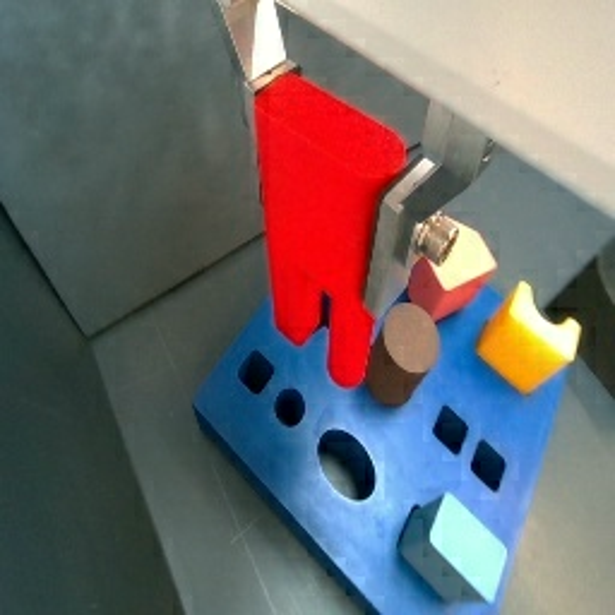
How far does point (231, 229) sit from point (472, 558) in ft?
0.941

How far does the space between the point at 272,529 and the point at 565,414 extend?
0.955ft

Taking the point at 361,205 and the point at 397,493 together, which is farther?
the point at 397,493

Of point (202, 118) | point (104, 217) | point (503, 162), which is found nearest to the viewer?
point (104, 217)

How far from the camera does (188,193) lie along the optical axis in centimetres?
35.0

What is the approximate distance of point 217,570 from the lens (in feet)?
0.906

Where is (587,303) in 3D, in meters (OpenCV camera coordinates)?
(0.280, -0.005, 0.363)

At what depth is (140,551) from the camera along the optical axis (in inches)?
9.98

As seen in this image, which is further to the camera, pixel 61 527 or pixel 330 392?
pixel 330 392

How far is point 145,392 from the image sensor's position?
1.055 feet

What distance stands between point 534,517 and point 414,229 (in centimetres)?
31.0

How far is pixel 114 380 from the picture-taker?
32.2 cm

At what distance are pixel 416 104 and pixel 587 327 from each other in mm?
265

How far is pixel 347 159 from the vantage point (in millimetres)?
110

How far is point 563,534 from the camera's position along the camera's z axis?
0.315m

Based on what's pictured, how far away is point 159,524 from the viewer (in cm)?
28.4

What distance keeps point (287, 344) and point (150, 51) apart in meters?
0.218

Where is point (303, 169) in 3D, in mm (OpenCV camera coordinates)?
(1, -34, 122)

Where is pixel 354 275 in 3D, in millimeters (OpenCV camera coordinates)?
(19, -9, 135)

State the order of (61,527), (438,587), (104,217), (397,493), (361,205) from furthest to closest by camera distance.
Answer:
1. (104,217)
2. (397,493)
3. (438,587)
4. (61,527)
5. (361,205)

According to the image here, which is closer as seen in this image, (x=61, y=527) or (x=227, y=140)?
(x=61, y=527)

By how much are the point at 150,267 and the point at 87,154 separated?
0.279ft

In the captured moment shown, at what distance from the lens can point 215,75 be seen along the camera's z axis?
34.2 centimetres
